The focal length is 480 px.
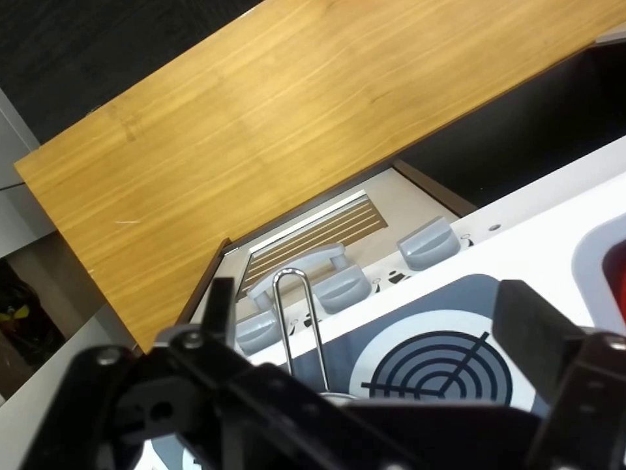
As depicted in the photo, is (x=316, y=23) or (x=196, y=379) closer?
(x=196, y=379)

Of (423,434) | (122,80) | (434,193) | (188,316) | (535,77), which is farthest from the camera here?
(122,80)

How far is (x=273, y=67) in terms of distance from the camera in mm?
730

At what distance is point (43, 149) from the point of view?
2.535 feet

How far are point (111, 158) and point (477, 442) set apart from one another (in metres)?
0.794

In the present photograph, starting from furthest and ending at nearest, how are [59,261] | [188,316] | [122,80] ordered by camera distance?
[122,80] > [59,261] > [188,316]

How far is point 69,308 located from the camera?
1023 mm

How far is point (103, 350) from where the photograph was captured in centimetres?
10.3

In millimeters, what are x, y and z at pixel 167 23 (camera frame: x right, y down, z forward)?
(-323, -469, 1041)

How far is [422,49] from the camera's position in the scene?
72.1cm

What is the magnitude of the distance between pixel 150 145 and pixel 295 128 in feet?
0.781

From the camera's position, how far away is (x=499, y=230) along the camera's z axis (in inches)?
13.05

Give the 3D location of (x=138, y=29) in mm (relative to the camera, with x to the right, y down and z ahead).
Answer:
(-389, -459, 1045)

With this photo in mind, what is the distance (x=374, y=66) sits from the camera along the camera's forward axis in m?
0.727

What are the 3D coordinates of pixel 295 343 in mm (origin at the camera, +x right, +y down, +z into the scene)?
(-11, 70, 306)

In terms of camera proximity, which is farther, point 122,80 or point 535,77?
point 122,80

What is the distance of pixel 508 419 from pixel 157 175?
0.758m

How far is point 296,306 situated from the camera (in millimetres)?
394

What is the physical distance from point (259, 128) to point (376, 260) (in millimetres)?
421

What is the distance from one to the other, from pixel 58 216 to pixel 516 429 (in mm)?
860

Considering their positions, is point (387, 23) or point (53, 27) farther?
point (53, 27)

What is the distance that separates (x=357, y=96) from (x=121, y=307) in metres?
0.546

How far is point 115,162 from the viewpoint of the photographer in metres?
0.776
